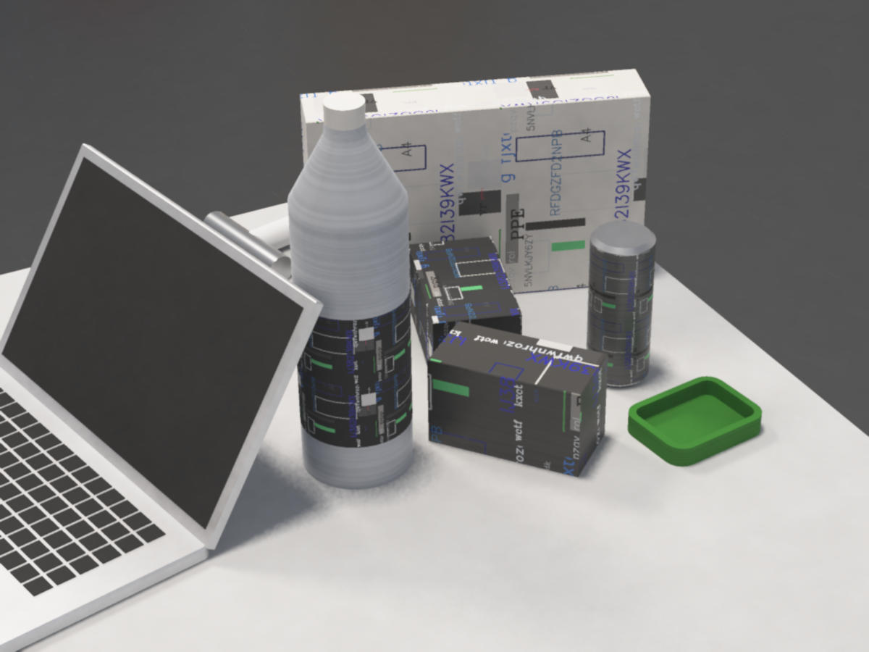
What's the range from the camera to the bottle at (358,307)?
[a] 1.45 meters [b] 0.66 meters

[a] 1.45 meters

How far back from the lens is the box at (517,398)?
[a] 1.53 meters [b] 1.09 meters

[a] 1.53 meters

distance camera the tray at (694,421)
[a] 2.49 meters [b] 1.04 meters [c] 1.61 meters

[c] 1.61 meters

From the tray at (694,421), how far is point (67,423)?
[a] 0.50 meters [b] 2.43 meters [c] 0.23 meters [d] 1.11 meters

[a] 0.50 meters

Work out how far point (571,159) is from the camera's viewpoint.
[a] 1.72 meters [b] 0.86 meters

[a] 1.72 meters

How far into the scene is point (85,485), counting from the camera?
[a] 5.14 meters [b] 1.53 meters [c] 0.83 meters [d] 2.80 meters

[b] 1.53 meters

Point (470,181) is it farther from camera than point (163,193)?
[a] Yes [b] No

[b] No

